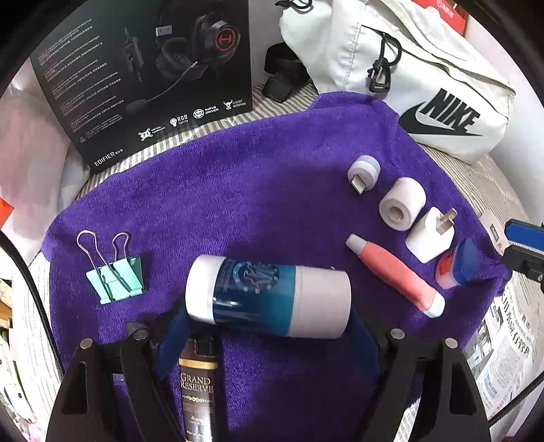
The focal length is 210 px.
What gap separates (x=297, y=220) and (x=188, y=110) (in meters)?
0.168

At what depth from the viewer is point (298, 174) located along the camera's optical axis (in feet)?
0.526

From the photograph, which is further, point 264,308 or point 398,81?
point 398,81

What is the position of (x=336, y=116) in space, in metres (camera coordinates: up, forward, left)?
(0.108, 0.159, -0.061)

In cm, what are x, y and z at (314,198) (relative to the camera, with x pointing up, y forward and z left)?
(2.8, 15.1, -3.4)

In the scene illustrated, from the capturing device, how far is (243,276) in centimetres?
9.0

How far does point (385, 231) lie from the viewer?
5.46 inches

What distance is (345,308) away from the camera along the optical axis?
0.275ft

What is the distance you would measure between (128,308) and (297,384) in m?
0.119

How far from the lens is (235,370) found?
0.100 m

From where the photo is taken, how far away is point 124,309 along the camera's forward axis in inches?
4.41

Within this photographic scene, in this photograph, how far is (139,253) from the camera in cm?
13.1

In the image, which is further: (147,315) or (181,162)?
(181,162)

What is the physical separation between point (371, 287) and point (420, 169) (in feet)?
0.397

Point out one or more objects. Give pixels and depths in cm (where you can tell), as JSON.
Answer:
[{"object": "USB light", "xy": [364, 172], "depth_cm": 14.0}, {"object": "pink pen", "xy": [394, 275], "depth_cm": 11.2}, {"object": "blue-capped jar", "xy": [457, 269]}, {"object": "green binder clip", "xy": [114, 275], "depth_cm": 10.5}, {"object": "white plug", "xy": [430, 240], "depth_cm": 11.0}, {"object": "purple cloth", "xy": [255, 190], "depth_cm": 15.3}]

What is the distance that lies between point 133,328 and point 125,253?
0.194 ft

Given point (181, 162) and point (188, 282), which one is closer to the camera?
point (188, 282)

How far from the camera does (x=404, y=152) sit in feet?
0.511
